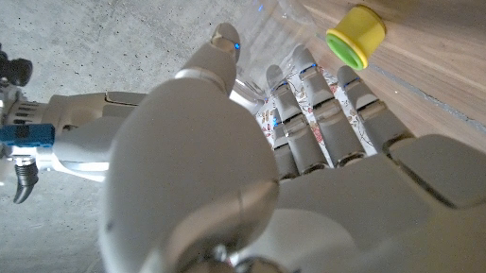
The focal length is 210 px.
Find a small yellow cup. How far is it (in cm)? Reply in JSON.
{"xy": [355, 38], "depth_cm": 19.8}
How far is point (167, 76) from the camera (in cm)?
75.3
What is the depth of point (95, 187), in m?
0.870
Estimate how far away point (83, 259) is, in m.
1.065
